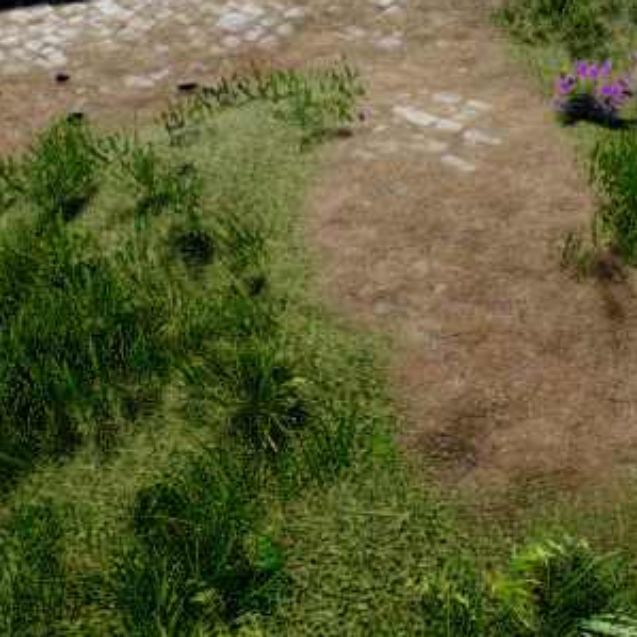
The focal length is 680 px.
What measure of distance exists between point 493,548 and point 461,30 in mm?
6764

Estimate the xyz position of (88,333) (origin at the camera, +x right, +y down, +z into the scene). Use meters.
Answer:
(-1.52, 0.07, 4.62)

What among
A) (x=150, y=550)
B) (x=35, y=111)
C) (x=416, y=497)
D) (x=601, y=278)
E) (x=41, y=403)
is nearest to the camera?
(x=150, y=550)

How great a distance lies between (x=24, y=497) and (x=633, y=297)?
3927 mm

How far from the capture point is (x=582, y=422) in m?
4.01

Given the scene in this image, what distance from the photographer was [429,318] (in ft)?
14.7

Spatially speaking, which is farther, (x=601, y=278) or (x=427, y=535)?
(x=601, y=278)

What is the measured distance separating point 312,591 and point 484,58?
21.1 ft

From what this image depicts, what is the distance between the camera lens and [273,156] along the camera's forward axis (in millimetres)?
6211

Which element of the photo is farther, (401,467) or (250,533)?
(401,467)

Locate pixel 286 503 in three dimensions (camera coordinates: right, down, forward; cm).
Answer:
(-16, 96, 383)

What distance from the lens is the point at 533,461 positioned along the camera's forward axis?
388cm

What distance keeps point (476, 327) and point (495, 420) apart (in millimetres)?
693

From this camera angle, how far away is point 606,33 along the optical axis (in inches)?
293

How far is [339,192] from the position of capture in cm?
551

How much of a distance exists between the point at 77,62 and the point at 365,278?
6.04 metres

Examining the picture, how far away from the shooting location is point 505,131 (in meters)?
6.27

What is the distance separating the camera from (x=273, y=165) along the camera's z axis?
20.1 feet

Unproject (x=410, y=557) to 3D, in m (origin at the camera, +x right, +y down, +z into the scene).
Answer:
(0.47, 1.17, 3.60)

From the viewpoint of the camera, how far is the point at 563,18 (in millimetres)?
8095

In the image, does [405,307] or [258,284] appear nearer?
[405,307]

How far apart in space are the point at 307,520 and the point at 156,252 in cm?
256

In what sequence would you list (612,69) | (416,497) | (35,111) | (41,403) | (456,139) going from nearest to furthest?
(416,497) < (41,403) < (456,139) < (612,69) < (35,111)
